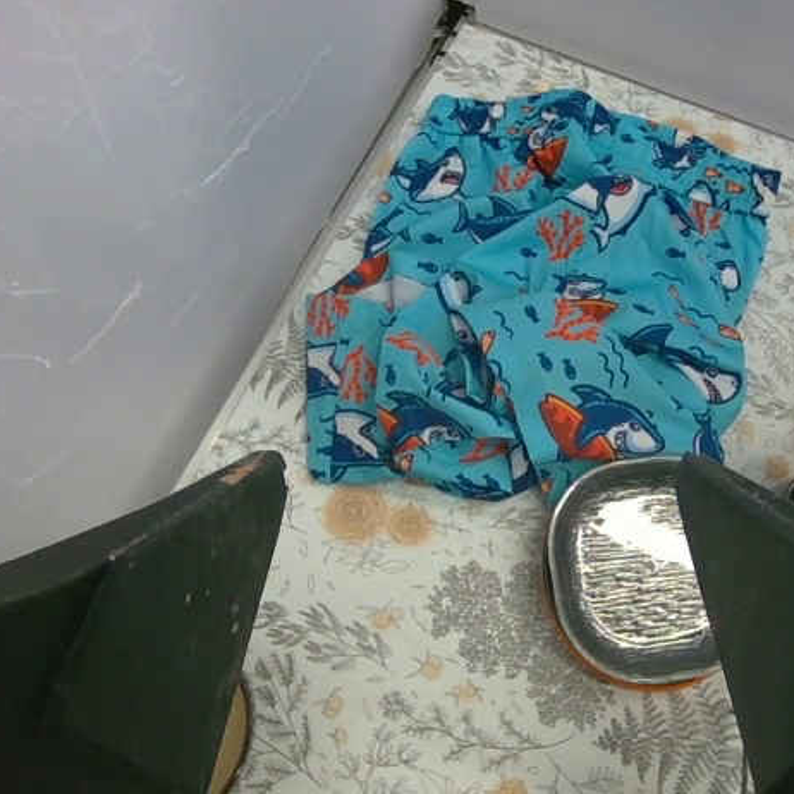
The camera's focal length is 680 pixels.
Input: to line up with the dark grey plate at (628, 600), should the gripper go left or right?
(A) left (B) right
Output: (B)
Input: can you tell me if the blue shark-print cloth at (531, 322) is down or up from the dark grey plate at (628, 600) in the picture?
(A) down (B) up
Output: (B)
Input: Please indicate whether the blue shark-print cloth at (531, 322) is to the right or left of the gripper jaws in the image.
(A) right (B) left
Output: (A)
